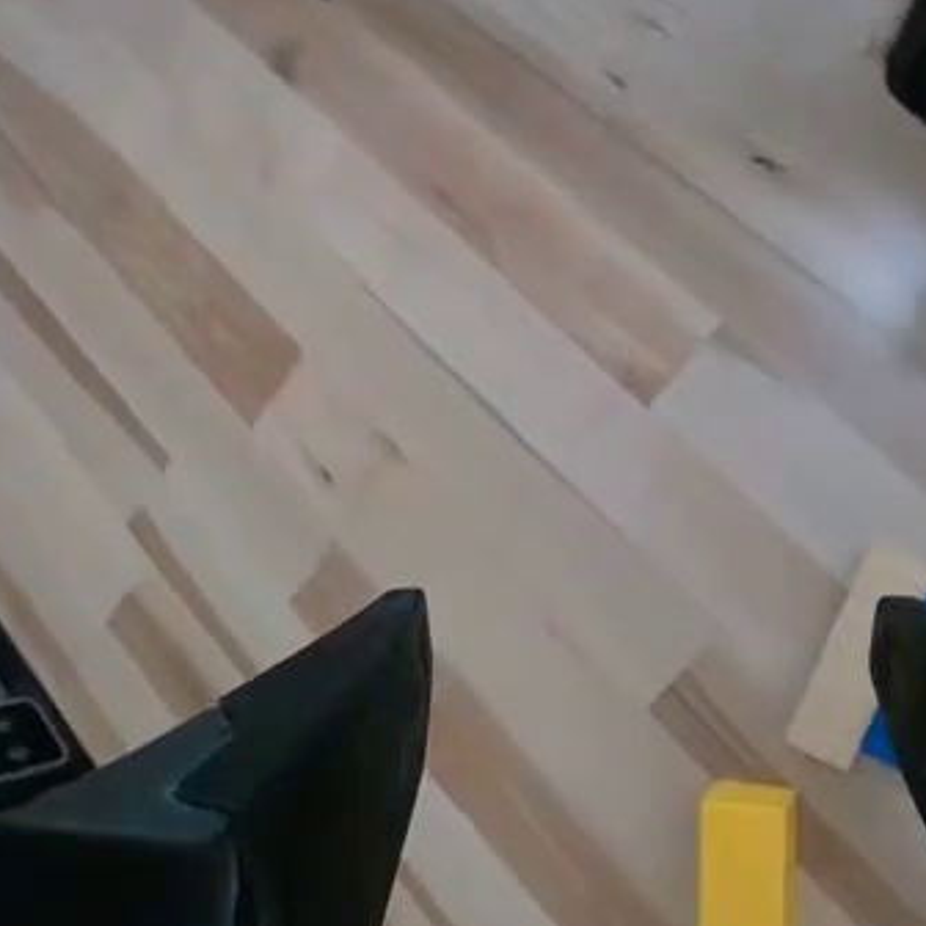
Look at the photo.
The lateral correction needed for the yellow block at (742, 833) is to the right.
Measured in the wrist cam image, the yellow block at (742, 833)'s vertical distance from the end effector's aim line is 16.5 cm down.
